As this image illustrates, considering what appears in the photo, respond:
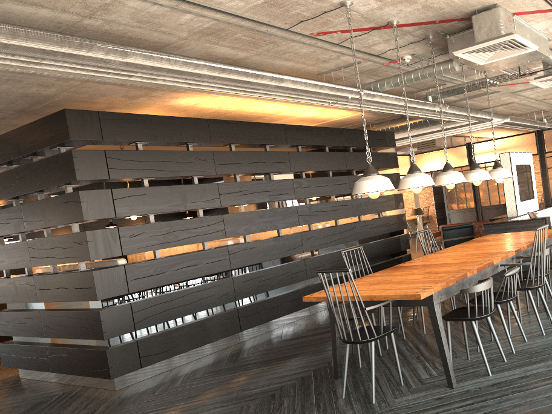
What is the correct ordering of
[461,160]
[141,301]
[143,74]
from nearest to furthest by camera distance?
[143,74]
[141,301]
[461,160]

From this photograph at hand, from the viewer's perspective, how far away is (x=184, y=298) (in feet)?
20.2

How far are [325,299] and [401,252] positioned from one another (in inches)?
212

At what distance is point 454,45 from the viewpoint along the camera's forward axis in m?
4.97

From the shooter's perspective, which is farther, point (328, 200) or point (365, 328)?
point (328, 200)

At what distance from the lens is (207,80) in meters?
4.74

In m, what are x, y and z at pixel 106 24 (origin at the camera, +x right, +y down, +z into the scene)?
(-1.21, -1.38, 4.48)

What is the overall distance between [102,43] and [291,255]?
3.97m

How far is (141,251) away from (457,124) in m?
5.85

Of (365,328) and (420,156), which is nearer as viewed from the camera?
(365,328)

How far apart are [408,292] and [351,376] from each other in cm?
123

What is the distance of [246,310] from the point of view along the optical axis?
6657 millimetres

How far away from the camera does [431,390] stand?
143 inches

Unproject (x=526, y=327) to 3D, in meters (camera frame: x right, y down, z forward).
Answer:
(2.44, 1.22, 4.57)

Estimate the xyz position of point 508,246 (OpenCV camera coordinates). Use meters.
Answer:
(2.49, 0.43, 5.12)

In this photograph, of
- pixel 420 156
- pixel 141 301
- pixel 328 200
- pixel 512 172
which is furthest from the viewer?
pixel 420 156

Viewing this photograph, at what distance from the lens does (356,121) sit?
32.7 feet

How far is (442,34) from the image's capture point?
4947mm

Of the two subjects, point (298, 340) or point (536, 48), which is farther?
point (298, 340)

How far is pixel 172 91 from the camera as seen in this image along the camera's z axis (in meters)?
6.64

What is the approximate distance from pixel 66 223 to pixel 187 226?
110 centimetres

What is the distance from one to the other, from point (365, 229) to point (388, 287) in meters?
4.50

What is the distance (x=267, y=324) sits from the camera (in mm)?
6914
